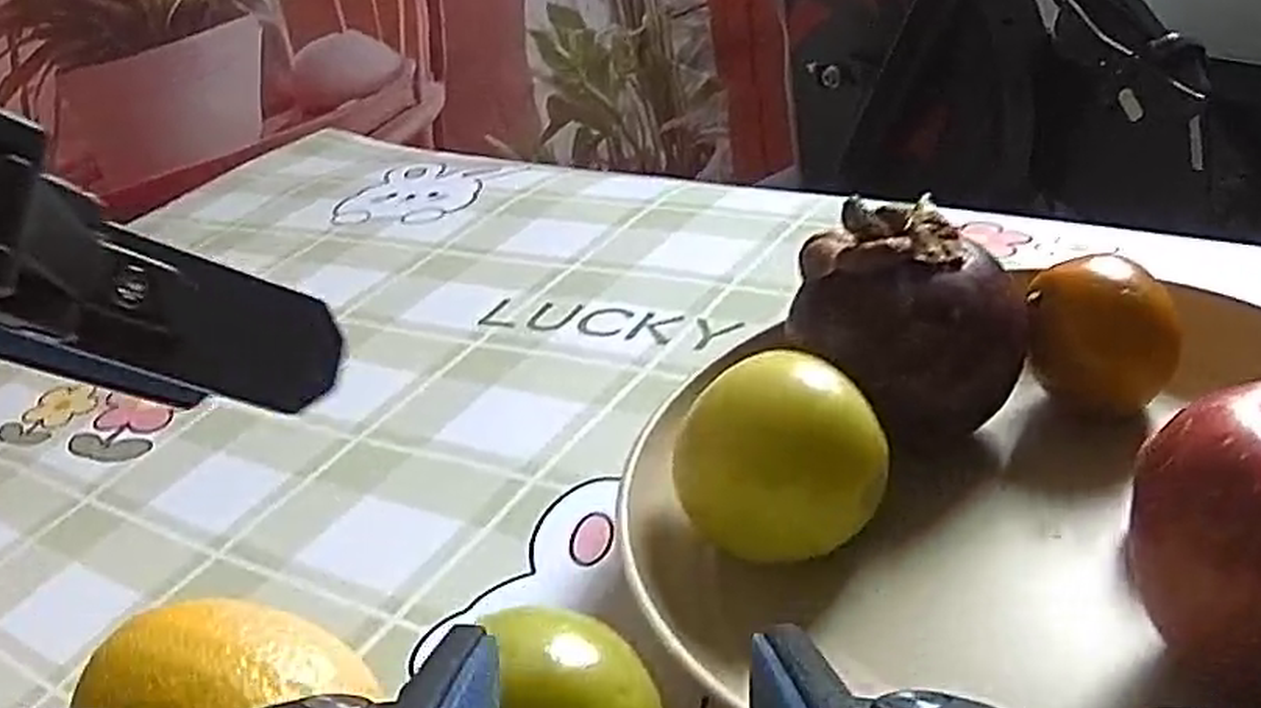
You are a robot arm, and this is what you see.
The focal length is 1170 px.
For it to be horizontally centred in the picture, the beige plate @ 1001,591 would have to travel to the left.
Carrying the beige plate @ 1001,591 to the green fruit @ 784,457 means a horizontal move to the left in the frame.
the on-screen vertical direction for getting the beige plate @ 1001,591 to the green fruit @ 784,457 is up
